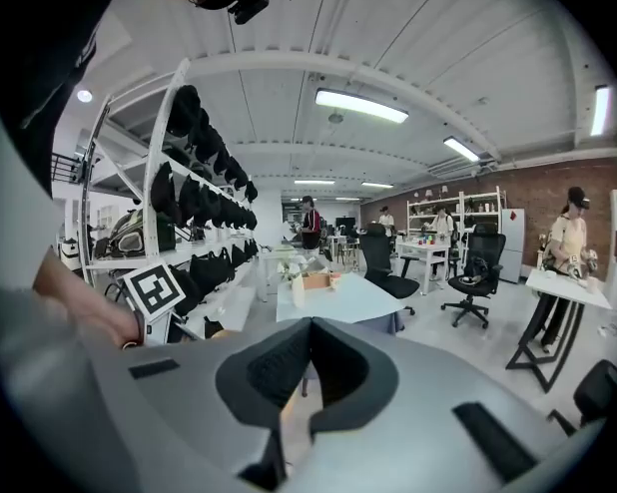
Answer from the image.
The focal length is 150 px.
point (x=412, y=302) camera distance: 1.9 metres
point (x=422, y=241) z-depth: 2.4 metres
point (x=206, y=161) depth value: 0.8 metres
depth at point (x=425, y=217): 4.0 metres
